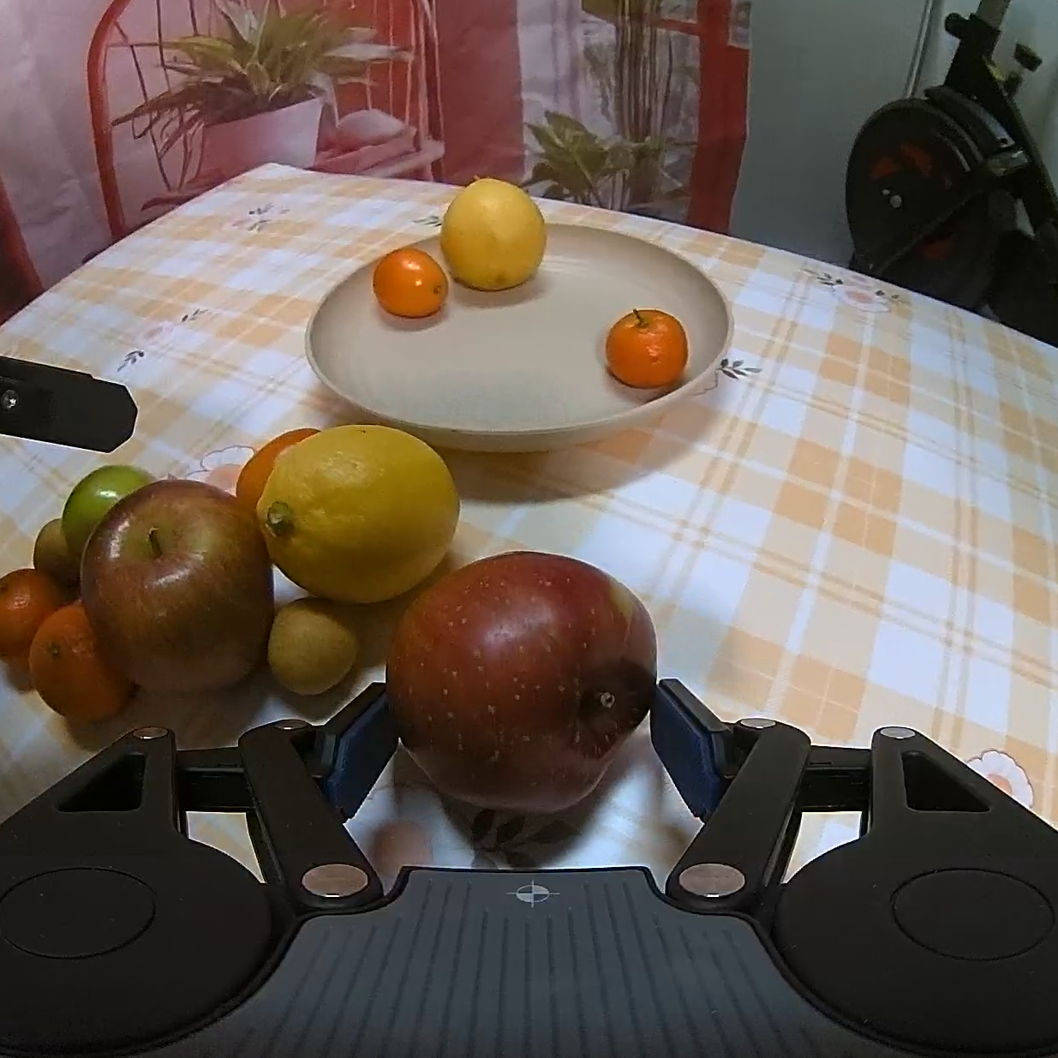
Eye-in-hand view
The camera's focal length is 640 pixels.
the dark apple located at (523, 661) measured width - 5 centimeters
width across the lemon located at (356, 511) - 6 centimeters
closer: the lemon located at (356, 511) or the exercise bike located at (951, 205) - The lemon
